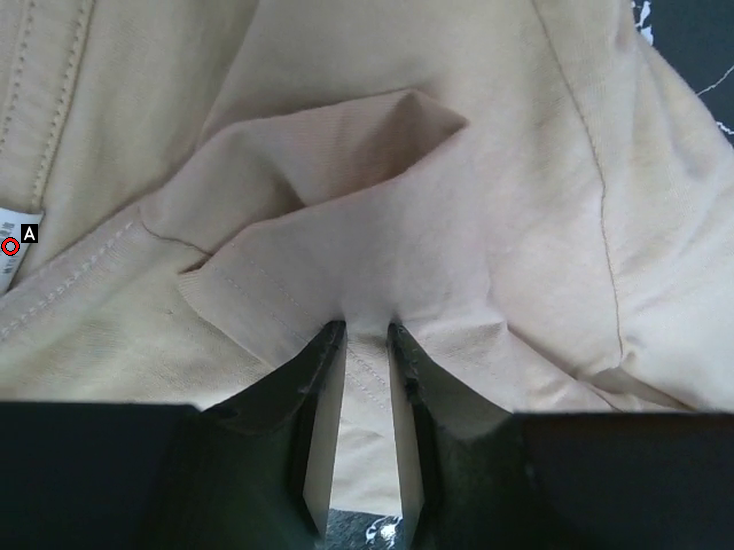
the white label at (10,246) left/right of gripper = left
